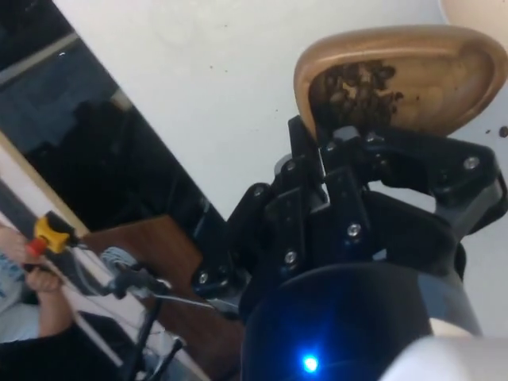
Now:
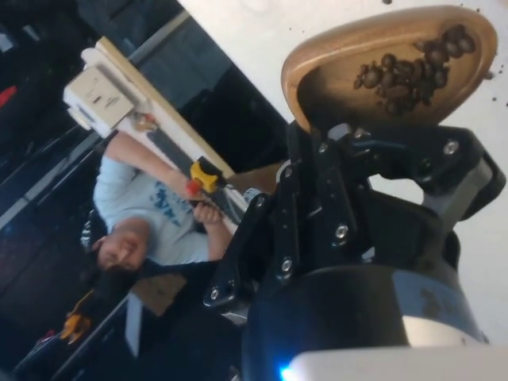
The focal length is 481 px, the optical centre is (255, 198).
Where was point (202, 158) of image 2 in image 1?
[50, 213]
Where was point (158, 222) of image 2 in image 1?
out of view
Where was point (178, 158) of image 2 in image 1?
[17, 213]
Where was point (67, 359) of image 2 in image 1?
out of view
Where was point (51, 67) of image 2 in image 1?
out of view
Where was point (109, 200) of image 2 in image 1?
out of view
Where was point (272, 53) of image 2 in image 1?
[182, 92]
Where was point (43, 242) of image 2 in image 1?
out of view
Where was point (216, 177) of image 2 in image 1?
[67, 235]
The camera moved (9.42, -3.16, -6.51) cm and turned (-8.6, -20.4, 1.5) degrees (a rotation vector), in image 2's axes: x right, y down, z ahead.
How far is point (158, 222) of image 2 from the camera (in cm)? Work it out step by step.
Same point in image 1: out of view, so can't triangulate
Estimated depth ~ 191.6 cm
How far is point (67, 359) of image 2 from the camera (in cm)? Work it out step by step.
Same point in image 1: out of view, so can't triangulate
Estimated depth ~ 442.2 cm
